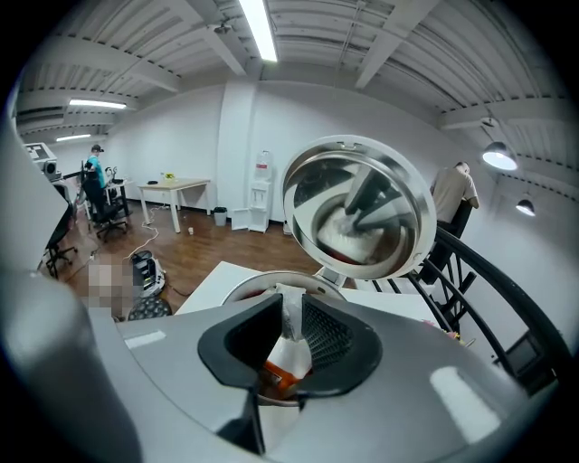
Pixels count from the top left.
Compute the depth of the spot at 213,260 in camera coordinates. Close to 150.9 cm.
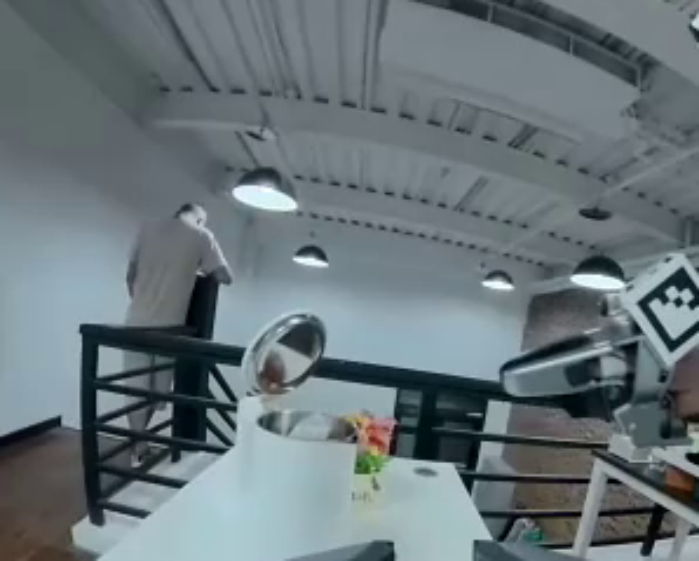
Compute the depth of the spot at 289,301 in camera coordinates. Close to 537.3 cm.
